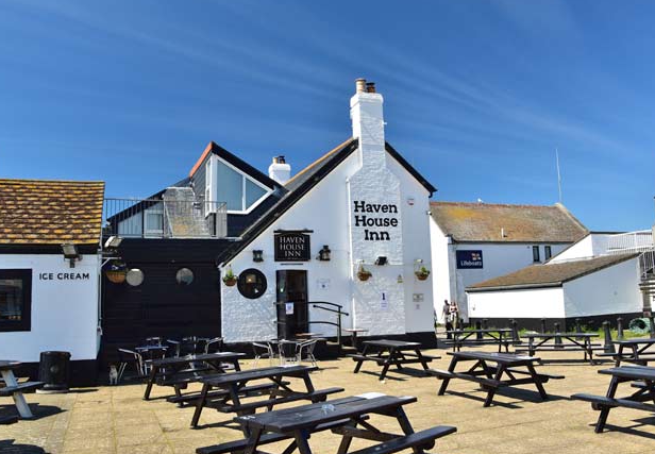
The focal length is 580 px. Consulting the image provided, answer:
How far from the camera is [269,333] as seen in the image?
54.9 feet

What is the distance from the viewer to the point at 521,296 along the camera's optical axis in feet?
89.5

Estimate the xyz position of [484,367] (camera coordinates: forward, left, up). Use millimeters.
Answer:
(9318, -2533, -2266)

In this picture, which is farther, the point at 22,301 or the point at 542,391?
the point at 22,301

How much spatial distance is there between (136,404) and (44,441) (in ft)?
8.45

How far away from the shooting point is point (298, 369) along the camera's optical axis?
7.86 metres

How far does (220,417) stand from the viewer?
27.0 feet

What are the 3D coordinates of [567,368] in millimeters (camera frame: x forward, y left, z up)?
(12594, -5242, -3091)

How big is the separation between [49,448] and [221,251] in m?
10.0

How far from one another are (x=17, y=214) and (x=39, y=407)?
4917 millimetres

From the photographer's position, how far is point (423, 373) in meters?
12.2

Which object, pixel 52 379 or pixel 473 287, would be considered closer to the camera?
pixel 52 379

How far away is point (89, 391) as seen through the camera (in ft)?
36.5

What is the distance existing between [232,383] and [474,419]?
3176mm

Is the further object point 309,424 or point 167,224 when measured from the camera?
point 167,224

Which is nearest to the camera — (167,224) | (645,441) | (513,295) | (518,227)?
(645,441)

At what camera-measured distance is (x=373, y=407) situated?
4966 mm

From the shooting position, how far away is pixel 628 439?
623cm

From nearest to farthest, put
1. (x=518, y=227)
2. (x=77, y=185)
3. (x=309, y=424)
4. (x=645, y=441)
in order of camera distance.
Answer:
(x=309, y=424), (x=645, y=441), (x=77, y=185), (x=518, y=227)

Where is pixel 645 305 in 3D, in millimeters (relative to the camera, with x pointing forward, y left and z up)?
(26638, -14748, -3644)

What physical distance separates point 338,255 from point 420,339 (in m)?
3.89

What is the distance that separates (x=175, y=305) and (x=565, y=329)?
55.1 ft

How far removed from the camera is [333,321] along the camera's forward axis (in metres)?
17.3
